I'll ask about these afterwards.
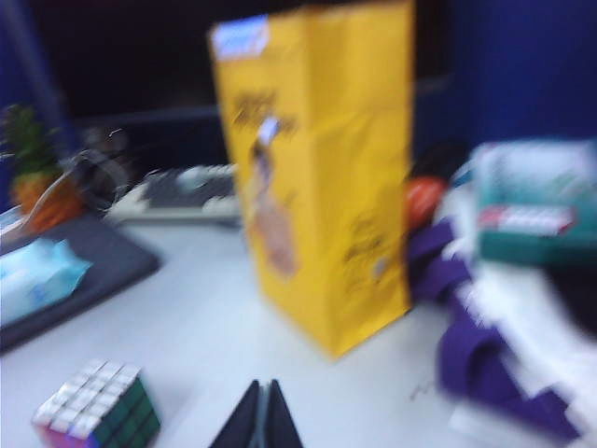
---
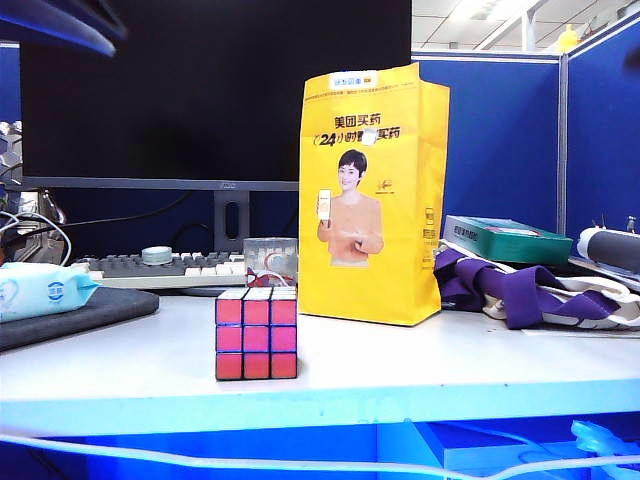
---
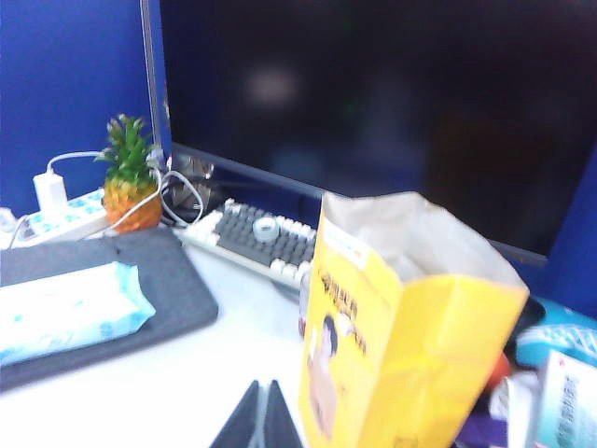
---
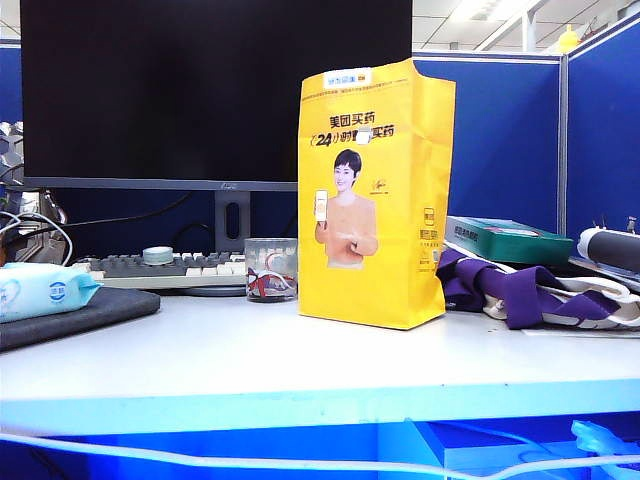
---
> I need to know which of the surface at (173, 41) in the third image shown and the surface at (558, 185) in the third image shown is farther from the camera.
The surface at (173, 41) in the third image shown.
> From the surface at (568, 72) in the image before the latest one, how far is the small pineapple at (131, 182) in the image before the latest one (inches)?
Roughly 26.7 inches.
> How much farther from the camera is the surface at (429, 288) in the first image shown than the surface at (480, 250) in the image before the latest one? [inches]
3.3 inches.
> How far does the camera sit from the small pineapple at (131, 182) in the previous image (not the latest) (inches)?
Roughly 30.4 inches.
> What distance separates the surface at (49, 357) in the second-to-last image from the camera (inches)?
Roughly 20.8 inches.
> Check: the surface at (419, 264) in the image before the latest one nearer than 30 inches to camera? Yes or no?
Yes.
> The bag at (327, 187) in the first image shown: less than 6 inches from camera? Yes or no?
No.
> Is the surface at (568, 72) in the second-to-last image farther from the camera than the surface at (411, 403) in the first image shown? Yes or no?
Yes.
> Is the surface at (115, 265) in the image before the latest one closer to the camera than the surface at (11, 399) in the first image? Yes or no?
No.
